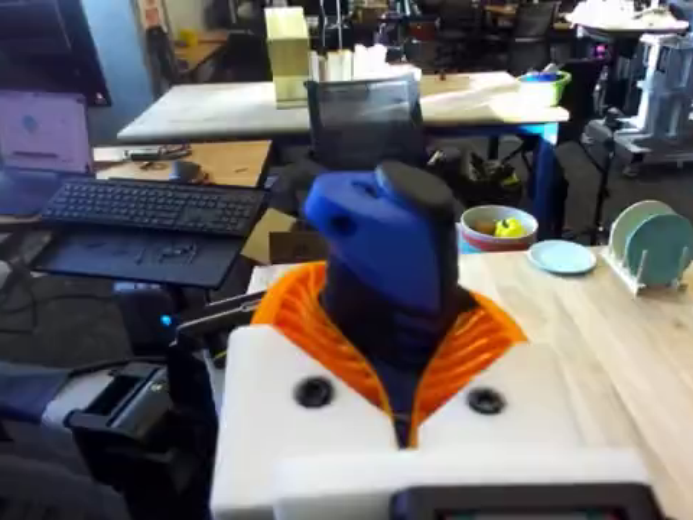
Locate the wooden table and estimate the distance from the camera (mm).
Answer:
(648,363), 658 mm

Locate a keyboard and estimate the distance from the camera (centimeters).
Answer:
(159, 205), 109.5 centimeters

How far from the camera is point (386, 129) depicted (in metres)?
2.24

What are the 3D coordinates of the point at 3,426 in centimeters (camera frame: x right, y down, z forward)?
(-23.7, 11.6, 39.1)

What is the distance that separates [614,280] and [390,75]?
165.4 cm

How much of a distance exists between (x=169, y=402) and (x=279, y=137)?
1.89m

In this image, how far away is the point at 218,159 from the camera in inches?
71.68

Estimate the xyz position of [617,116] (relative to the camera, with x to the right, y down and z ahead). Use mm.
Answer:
(2095, -1115, 3904)

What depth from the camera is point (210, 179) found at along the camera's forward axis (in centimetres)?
166.0

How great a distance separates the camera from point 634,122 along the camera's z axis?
404.6 cm

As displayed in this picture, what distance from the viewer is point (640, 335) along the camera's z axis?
0.71 m

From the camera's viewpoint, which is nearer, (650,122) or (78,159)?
(78,159)

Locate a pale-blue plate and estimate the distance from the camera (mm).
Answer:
(562, 257), 900 mm

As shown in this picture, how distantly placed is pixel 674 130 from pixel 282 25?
3.13m

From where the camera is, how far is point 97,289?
2682 millimetres

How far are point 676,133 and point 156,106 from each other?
3687mm

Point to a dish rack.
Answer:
(648, 246)

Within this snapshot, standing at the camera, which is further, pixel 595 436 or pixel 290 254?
pixel 290 254

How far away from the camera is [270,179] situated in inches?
70.80

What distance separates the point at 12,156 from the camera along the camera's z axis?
5.577 feet

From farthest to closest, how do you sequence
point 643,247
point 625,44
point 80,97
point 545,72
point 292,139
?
1. point 625,44
2. point 545,72
3. point 292,139
4. point 80,97
5. point 643,247
